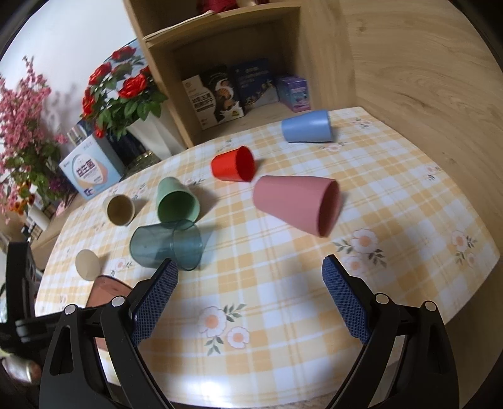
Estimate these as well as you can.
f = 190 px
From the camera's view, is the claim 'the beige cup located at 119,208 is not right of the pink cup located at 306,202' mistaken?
No
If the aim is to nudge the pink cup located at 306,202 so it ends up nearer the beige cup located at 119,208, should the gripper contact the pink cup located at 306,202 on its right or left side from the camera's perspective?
Right
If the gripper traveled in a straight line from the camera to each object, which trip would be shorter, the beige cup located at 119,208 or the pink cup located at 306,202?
The pink cup
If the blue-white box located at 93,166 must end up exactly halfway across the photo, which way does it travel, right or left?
Right
